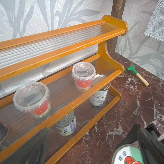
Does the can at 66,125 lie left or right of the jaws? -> For alignment with the can at 66,125, the direction of travel is left.
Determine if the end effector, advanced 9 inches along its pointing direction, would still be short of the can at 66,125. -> No.
